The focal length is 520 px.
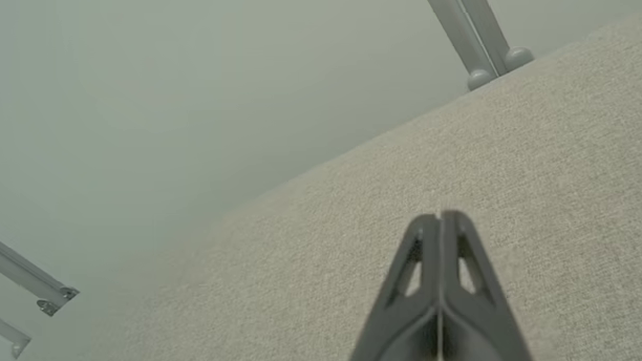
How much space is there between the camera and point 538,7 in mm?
597

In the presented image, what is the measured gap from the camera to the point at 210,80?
0.708 metres

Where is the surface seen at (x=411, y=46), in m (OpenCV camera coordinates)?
(0.113, -0.167, 0.639)

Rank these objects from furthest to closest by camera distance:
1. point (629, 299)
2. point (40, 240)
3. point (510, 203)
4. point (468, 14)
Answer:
point (40, 240) → point (468, 14) → point (510, 203) → point (629, 299)

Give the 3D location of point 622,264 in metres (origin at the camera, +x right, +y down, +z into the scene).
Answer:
(0.144, 0.041, 0.226)

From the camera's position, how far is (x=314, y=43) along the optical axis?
657 mm

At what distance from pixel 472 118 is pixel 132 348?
0.353 metres

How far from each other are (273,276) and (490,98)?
229 mm

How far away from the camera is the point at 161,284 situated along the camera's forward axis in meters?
0.545

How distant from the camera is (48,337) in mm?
642

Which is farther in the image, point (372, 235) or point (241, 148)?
point (241, 148)

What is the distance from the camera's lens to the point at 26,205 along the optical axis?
2.896ft

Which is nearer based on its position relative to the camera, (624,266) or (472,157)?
(624,266)

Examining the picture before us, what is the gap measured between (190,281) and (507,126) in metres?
0.322

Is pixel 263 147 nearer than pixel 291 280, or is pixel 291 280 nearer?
pixel 291 280

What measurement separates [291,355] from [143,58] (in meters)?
0.495

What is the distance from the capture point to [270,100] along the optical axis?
2.335ft

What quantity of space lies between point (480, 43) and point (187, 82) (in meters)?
0.382

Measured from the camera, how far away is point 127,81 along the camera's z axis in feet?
2.371

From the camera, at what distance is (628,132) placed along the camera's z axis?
0.284 m

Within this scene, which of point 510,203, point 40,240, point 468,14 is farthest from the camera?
point 40,240

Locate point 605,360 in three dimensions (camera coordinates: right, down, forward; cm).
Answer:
(12.2, 7.8, 20.2)
